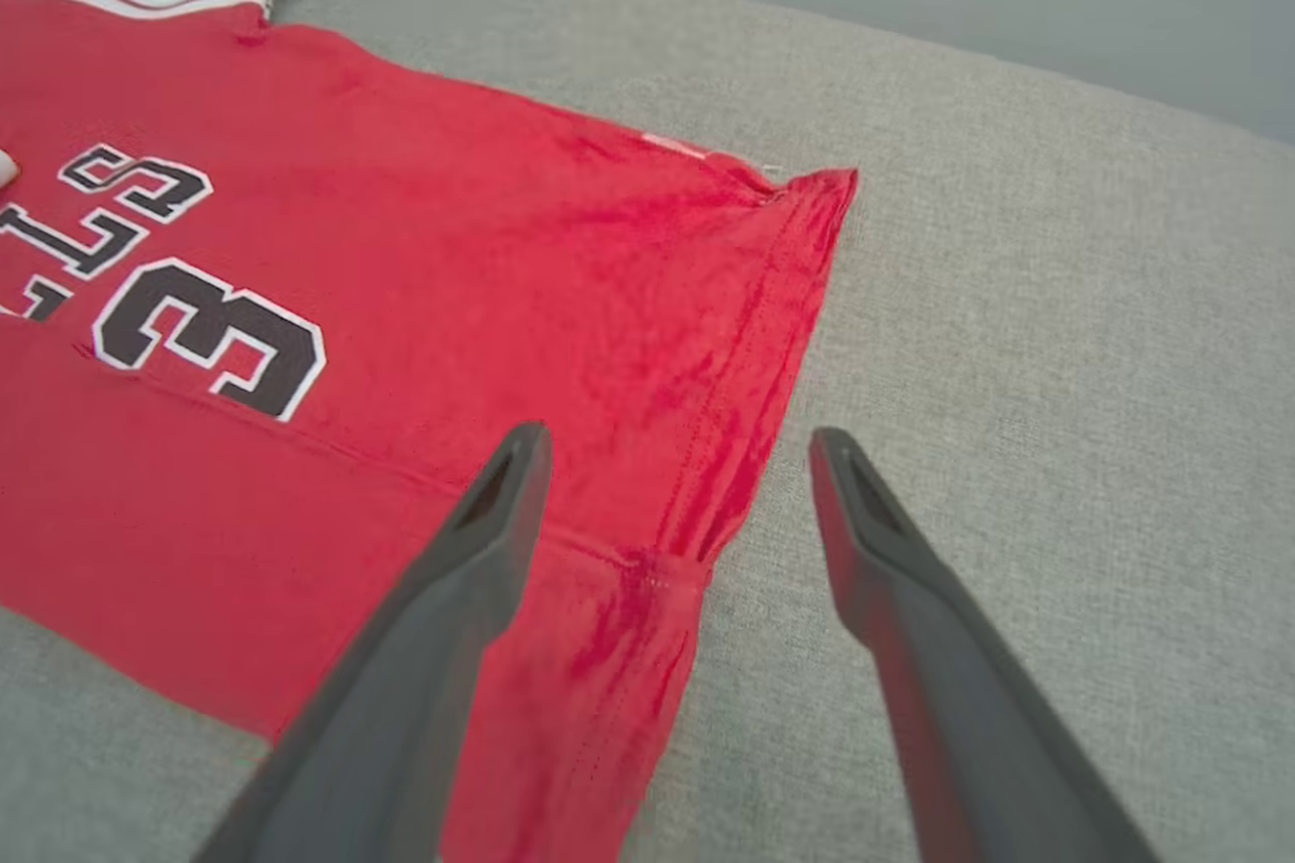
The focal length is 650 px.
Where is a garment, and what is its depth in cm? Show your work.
Pixel: (469, 278)
Edges: (120, 669), (387, 61)
Size in the image = √((387 − 120)² + (669 − 61)²) = 664 px
Real size ≈ 24.7 cm
Distance = focal length × real size ÷ size in the image = 650 × 24.7 ÷ 664 = 24.2 cm
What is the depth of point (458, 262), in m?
0.239
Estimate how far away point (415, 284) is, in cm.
23.4
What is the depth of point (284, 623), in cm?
18.8
